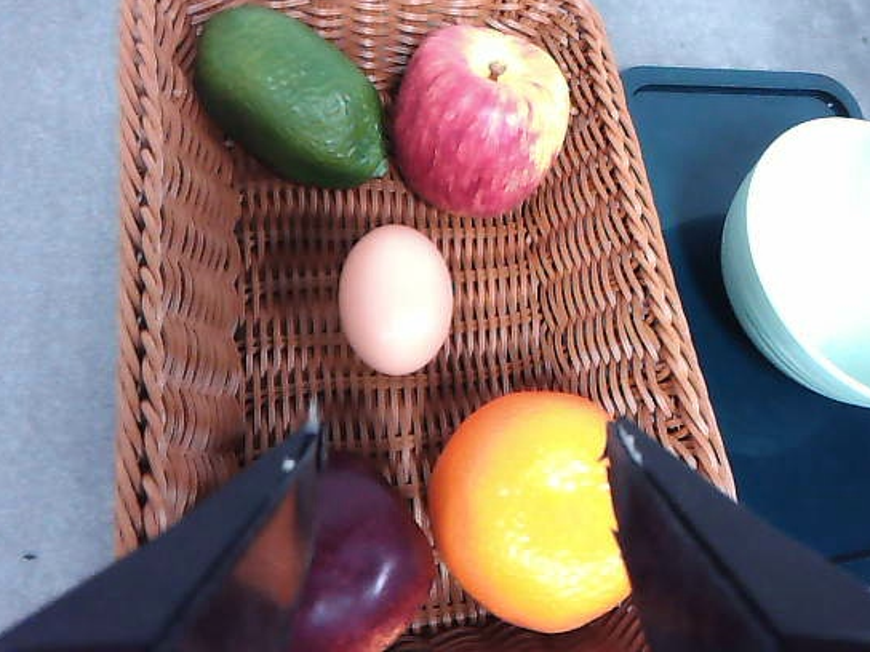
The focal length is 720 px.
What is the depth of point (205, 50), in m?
0.274
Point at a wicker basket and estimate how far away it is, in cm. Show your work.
Location: (234, 251)
Edge pixels: (122, 246), (653, 206)
Size in the image = √((653 - 122)² + (246 - 206)²) = 533 px
True size ≈ 19.6 cm
Depth = focal length × true size / size in the image = 720 × 19.6 / 533 = 26.5 cm
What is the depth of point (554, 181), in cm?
33.1
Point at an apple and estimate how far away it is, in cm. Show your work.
Location: (482, 101)
Edge pixels: (457, 211), (501, 34)
Size in the image = √((501 - 457)² + (211 - 34)²) = 182 px
True size ≈ 7.3 cm
Depth = focal length × true size / size in the image = 720 × 7.3 / 182 = 28.9 cm
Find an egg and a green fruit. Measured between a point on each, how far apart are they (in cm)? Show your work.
Egg: pixel (394, 280), depth ≈ 26.7 cm
Green fruit: pixel (277, 85), depth ≈ 26.9 cm
Difference in the image plane ≈ 8.4 cm
Depth difference = 26.9 - 26.7 = 0.2 cm
Total distance = √(difference in the image plane² + depth difference²) = √(8.4² + 0.2²) = 8.4 cm
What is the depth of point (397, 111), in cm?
29.3
